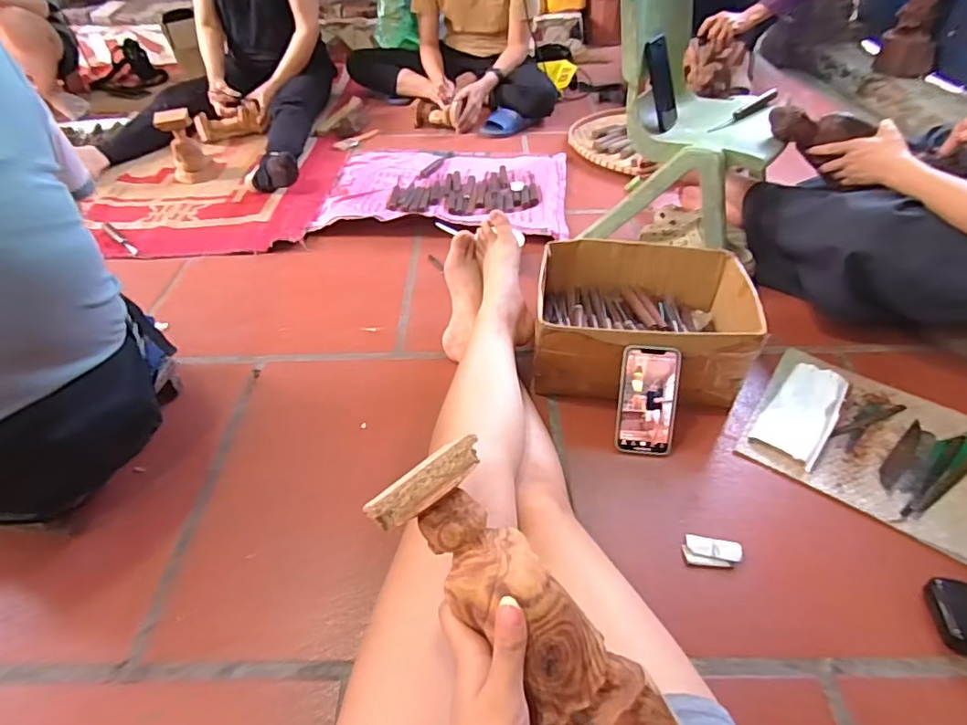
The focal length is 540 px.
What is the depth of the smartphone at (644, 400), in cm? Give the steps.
Edge pixels: (653, 347), (642, 454)
Real size across the view ≈ 15.6 cm
Apparent size = √((653 - 642)² + (454 - 347)²) = 108 px
Distance = focal length · real size / apparent size = 540 · 15.6 / 108 = 78.0 cm
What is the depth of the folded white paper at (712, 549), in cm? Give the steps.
Edge pixels: (682, 548), (742, 558)
Real size across the view ≈ 7.8 cm
Apparent size = √((742 - 682)² + (558 - 548)²) = 61 px
Distance = focal length · real size / apparent size = 540 · 7.8 / 61 = 69.0 cm
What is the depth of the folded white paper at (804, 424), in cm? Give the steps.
Edge pixels: (828, 368), (781, 452)
Real size across the view ≈ 14.9 cm
Apparent size = √((828 - 781)² + (452 - 368)²) = 96 px
Distance = focal length · real size / apparent size = 540 · 14.9 / 96 = 83.8 cm
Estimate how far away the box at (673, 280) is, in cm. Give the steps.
Edge pixels: (534, 324), (767, 324)
Real size across the view ≈ 38.6 cm
Apparent size = 767 - 534 = 233 px
Distance = focal length · real size / apparent size = 540 · 38.6 / 233 = 89.5 cm
